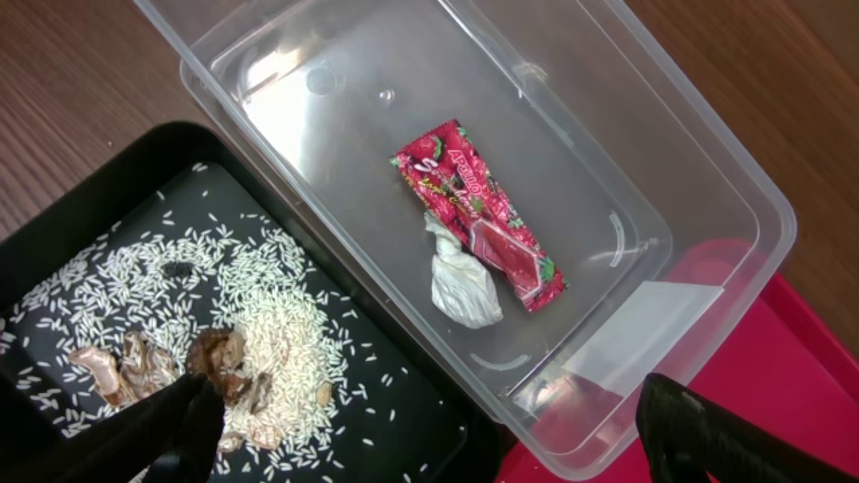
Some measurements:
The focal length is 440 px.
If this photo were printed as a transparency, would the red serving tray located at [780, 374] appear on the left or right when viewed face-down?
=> left
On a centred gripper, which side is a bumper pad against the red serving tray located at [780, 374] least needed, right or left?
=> left
